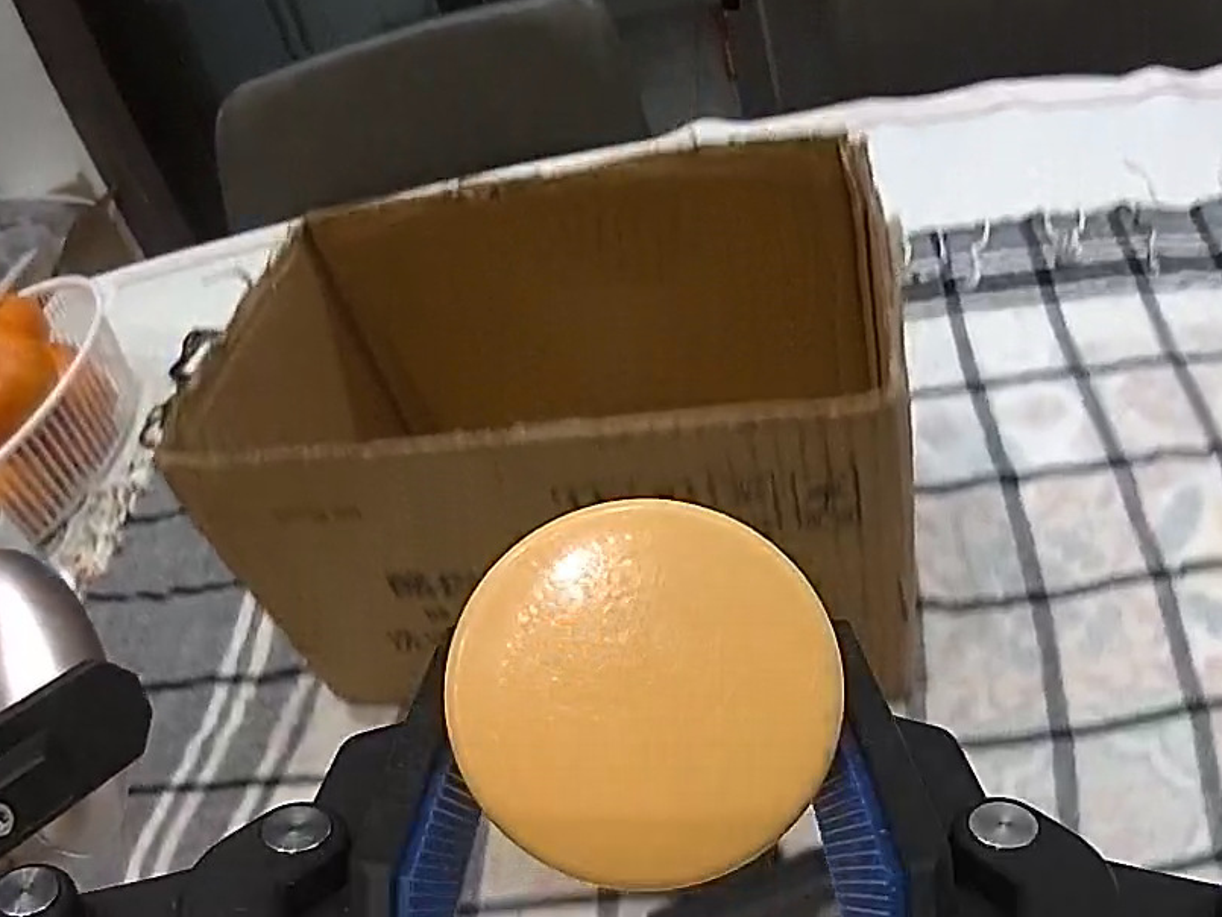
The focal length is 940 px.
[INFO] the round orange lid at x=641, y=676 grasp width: 3.9 centimeters
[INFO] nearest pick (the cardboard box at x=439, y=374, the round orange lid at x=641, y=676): the round orange lid
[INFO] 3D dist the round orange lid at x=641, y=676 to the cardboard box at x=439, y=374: 34.6 centimeters
